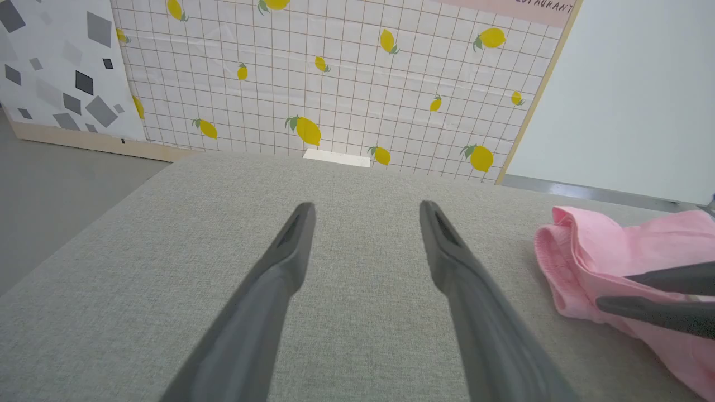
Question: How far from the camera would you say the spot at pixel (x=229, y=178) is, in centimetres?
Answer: Roughly 36.3 cm

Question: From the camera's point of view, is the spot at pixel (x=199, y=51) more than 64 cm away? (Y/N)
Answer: Y

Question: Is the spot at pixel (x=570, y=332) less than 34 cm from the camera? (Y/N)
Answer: Y

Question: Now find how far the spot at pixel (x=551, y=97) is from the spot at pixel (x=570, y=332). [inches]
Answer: Roughly 40.8 in

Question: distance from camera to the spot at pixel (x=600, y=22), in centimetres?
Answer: Roughly 83.8 cm

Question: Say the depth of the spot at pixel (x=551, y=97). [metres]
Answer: Roughly 0.976 m

